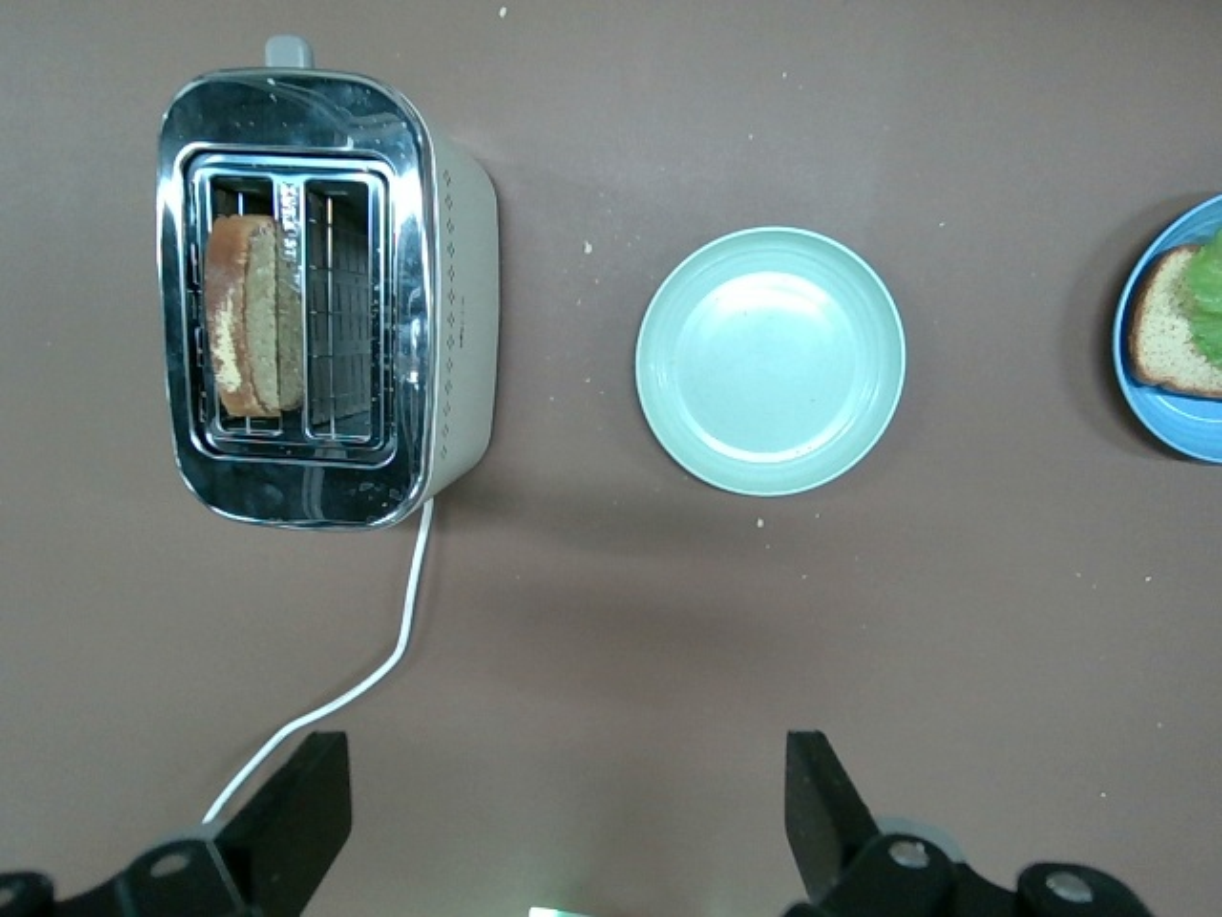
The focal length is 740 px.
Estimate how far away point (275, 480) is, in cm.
41.8
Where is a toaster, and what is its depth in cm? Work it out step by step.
Position in the image: (384, 211)
Edges: (327, 71), (327, 526)
Size in the image = 526 - 71 = 455 px
Actual size ~ 24.3 cm
Depth = focal length * actual size / size in the image = 740 * 24.3 / 455 = 39.5 cm
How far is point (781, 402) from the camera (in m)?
0.569
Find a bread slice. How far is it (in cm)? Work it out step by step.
Position in the image: (1165, 358)
Edges: (1156, 260), (1181, 393)
Size in the image = sqrt((1181 - 1156)**2 + (393 - 260)**2) = 135 px
Actual size ~ 10.0 cm
Depth = focal length * actual size / size in the image = 740 * 10.0 / 135 = 54.8 cm
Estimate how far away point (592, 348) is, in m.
0.576
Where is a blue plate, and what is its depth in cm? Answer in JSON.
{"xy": [1186, 421], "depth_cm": 55.1}
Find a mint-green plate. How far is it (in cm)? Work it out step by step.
Position in the image: (770, 344)
Edges: (636, 362), (904, 362)
Size in the image = 904 - 636 = 268 px
Actual size ~ 19.8 cm
Depth = focal length * actual size / size in the image = 740 * 19.8 / 268 = 54.7 cm
